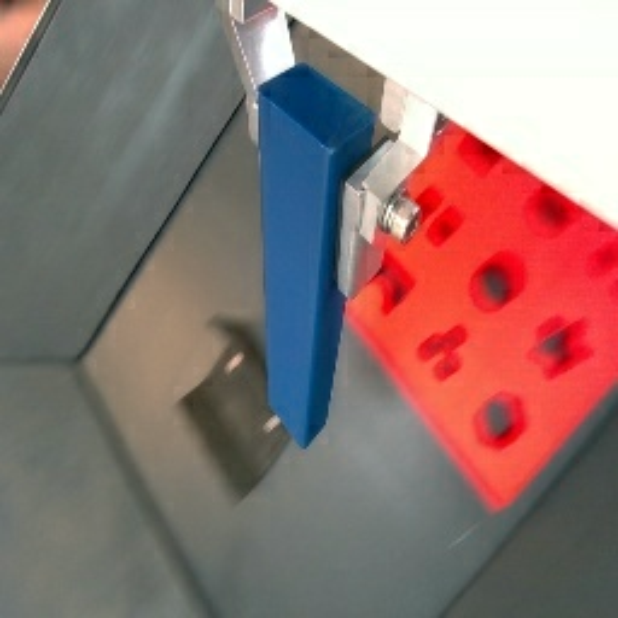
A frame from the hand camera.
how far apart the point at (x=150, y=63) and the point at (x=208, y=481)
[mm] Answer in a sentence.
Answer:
The straight-line distance between the point at (x=150, y=63) and the point at (x=208, y=481) is 402mm.
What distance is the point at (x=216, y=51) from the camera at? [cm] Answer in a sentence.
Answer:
Seen from the camera, the point at (x=216, y=51) lies at a depth of 48.1cm.
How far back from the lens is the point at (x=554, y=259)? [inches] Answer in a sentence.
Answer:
The z-distance from the camera to the point at (x=554, y=259) is 13.2in.
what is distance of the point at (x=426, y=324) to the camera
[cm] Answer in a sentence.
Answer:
Along the camera's viewing axis, the point at (x=426, y=324) is 36.5cm out.
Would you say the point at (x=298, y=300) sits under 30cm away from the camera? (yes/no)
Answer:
yes
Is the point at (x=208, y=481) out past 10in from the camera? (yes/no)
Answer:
yes
